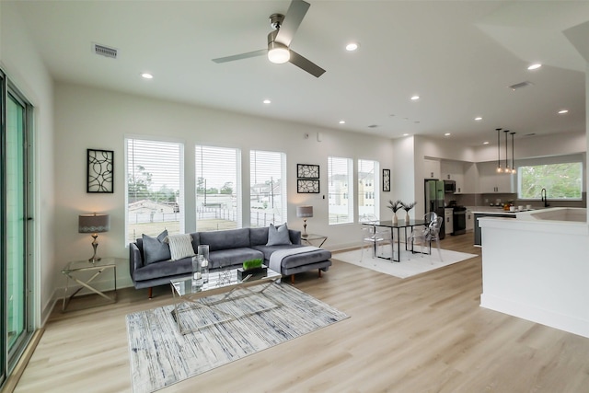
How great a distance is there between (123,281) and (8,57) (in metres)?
3.19

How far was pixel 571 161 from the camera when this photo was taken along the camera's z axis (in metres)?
7.45

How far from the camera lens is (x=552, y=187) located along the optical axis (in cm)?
780

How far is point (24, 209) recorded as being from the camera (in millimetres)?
2709

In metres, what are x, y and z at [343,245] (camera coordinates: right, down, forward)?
(1.24, 1.23, 6.70)

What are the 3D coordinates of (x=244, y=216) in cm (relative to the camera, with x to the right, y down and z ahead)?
(-100, 40, 529)

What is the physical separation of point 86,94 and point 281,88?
9.39 ft

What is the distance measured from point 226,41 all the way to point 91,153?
2.73 meters

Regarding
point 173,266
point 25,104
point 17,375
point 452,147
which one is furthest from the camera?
point 452,147

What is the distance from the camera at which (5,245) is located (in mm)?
2145

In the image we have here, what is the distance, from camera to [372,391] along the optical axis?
1905 mm

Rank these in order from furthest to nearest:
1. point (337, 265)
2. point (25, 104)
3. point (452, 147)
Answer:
point (452, 147)
point (337, 265)
point (25, 104)

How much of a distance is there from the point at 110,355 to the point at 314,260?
9.22ft

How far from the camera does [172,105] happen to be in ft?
15.0

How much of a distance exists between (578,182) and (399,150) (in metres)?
4.90

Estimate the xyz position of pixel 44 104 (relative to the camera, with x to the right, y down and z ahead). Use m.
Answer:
(-2.98, -1.10, 3.16)

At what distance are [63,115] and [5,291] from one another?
2.69 m

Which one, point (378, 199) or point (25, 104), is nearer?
point (25, 104)

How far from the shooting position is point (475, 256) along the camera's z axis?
583 centimetres

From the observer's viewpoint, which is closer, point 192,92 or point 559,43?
point 559,43

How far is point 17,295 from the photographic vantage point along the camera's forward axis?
8.25 feet

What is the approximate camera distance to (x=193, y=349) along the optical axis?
2.47m
